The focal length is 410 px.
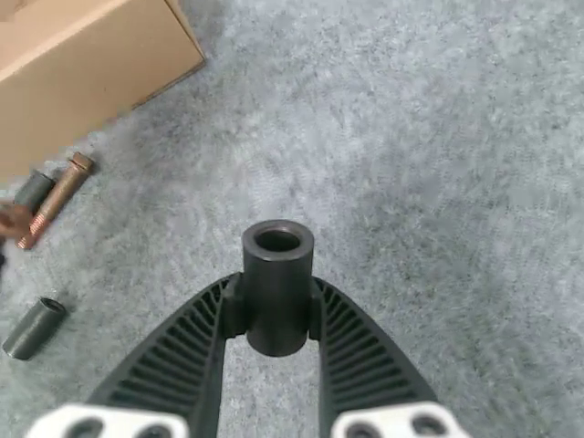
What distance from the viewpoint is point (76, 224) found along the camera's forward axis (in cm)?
27.9

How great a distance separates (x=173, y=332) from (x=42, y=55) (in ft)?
0.733

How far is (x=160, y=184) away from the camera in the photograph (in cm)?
27.3

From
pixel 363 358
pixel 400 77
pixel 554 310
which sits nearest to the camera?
pixel 363 358

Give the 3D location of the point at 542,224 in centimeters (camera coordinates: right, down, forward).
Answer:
(12.1, 0.2, 20.7)

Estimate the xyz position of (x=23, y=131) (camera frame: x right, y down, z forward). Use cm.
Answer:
(-18.7, -5.9, 27.7)

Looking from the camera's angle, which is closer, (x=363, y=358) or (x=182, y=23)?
(x=363, y=358)

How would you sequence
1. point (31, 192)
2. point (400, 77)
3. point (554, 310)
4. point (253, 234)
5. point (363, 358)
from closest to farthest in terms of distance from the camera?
point (363, 358), point (253, 234), point (554, 310), point (400, 77), point (31, 192)

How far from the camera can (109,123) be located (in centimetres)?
30.4

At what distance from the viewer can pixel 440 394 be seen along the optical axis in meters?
0.193

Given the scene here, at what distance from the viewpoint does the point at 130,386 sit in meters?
0.080

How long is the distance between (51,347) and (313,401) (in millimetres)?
165

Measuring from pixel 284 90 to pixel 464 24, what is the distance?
120 millimetres

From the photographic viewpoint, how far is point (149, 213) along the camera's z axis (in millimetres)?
267

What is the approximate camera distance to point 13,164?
0.297 metres

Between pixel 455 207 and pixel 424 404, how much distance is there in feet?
0.529

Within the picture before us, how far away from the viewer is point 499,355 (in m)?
0.192

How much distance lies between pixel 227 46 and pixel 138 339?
210 mm

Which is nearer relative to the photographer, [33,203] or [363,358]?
[363,358]

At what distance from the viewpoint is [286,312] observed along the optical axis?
0.113 metres

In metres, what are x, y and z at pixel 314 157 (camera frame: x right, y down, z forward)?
(0.008, -0.038, 0.252)

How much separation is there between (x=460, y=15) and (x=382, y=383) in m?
0.255

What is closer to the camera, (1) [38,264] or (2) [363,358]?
(2) [363,358]
